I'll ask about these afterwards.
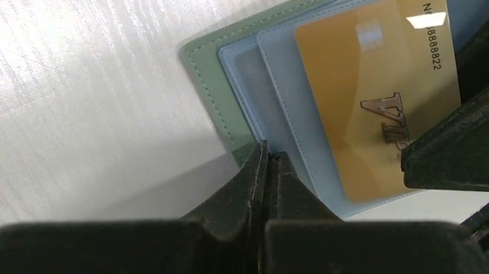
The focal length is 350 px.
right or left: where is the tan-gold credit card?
Right.

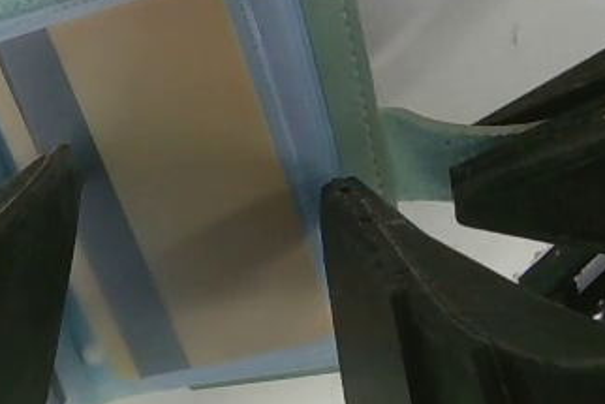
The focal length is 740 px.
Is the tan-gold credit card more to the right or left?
Left.

